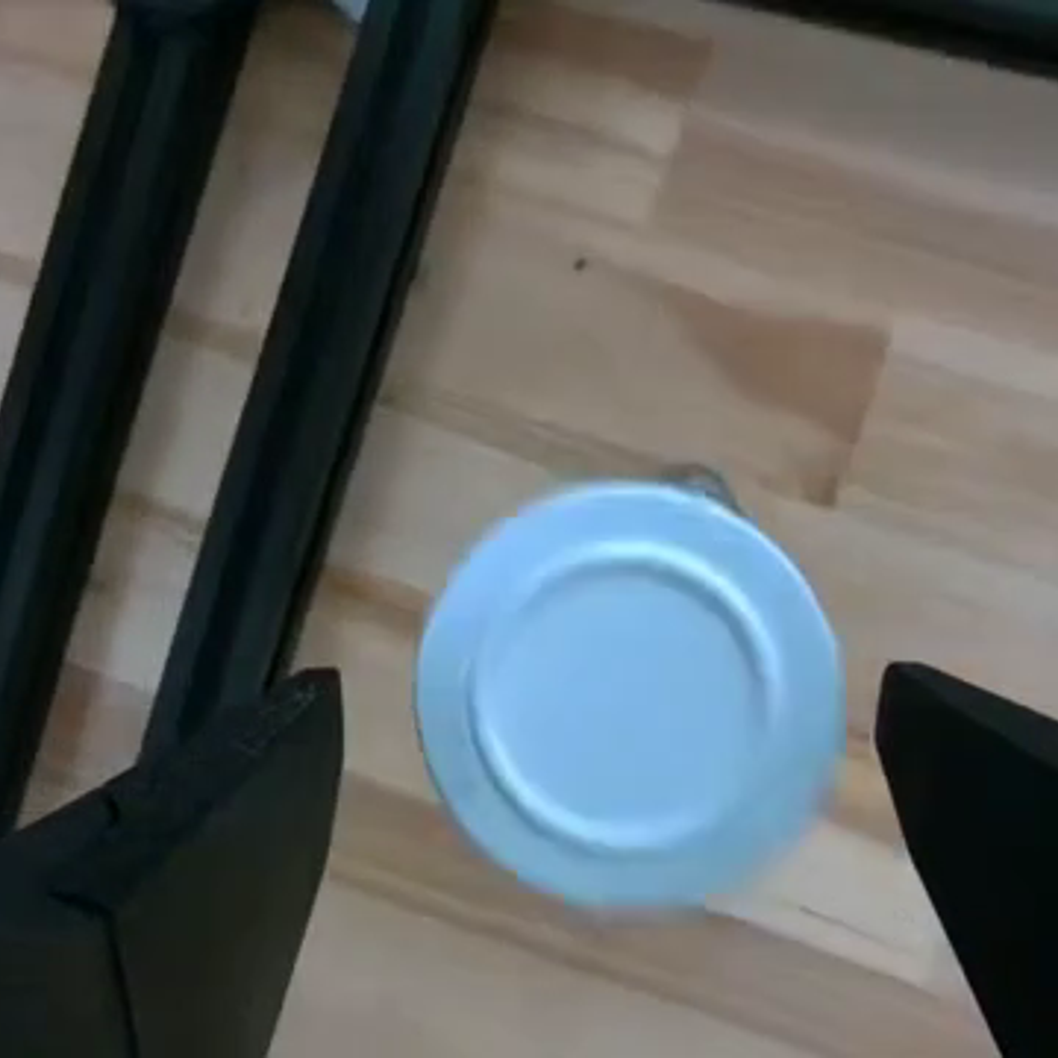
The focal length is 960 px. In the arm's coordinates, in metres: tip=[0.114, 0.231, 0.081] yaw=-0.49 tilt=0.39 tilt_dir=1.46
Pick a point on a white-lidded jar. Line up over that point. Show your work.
White-lidded jar: pixel (627, 697)
Spot straight below the gripper: (613, 703)
Gap right in the picture ≈ 0.002 m
Gap up in the picture ≈ 0.003 m
Picture right, in the arm's axes = (cos(yaw), sin(yaw)) = (cos(-0.49), sin(-0.49)) = (0.882, -0.471)
Picture up, in the arm's axes = (-sin(yaw), cos(yaw)) = (0.471, 0.882)
Move = gap right · picture right + gap up · picture up = 0.002 · (0.882, -0.471) + 0.003 · (0.471, 0.882) = (0.003, 0.002) m
New position = tip + move = (0.114, 0.231) + (0.003, 0.002) = (0.117, 0.233) m
Length of the move = √(0.003² + 0.002²) = 0.004 m
Lined up before the move (within 0.02 m)? 0.004 < 0.02, so yes
